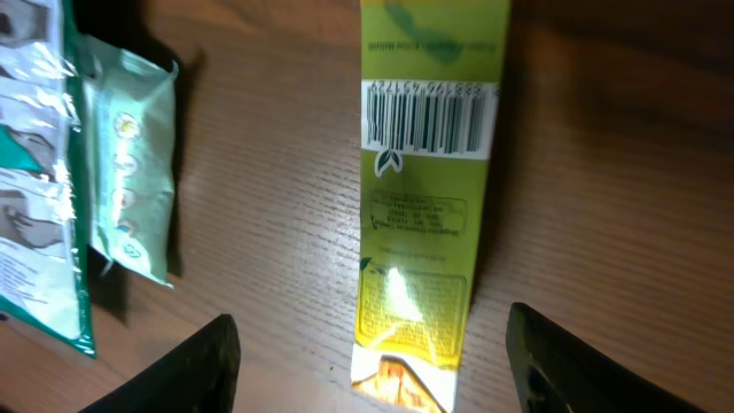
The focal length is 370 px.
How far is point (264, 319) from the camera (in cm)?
21.3
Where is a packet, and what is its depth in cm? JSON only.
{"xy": [44, 297], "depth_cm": 22.3}
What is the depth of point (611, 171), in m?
0.137
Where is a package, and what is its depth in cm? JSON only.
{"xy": [129, 85], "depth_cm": 17.1}
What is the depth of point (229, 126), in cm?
18.6
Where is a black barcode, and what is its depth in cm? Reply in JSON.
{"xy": [427, 118], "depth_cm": 12.1}
